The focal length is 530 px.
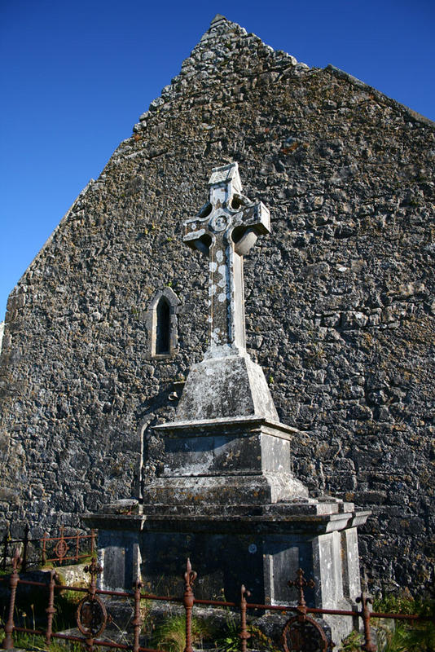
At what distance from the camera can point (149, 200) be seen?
35.1 feet

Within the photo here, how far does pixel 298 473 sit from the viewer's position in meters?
7.98

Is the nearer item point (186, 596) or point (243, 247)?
point (186, 596)

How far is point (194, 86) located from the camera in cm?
1091

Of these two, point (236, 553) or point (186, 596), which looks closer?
point (186, 596)

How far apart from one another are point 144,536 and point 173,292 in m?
6.09

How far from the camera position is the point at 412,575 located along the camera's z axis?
6938 mm

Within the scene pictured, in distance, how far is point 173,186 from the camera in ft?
34.6

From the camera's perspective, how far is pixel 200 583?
12.9 ft

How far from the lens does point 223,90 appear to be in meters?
10.6

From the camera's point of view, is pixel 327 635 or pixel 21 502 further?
pixel 21 502

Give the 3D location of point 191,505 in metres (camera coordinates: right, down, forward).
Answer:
(-0.20, 1.38, 4.10)

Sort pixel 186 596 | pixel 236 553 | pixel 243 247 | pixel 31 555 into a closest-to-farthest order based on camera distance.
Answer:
pixel 186 596 < pixel 236 553 < pixel 243 247 < pixel 31 555

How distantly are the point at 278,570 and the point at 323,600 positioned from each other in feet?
1.14

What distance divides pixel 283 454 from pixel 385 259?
4735mm

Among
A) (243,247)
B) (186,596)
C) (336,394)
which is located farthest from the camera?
(336,394)

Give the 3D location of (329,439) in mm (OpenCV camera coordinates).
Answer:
(1671, 1695, 7938)

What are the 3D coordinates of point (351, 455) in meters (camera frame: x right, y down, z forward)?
(1.95, 1.88, 7.75)

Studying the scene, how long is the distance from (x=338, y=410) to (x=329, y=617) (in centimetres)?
472

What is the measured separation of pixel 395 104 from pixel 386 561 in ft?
23.6

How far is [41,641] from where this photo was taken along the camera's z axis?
384 cm

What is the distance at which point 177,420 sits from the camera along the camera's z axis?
4.59 metres

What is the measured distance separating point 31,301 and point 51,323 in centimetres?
83
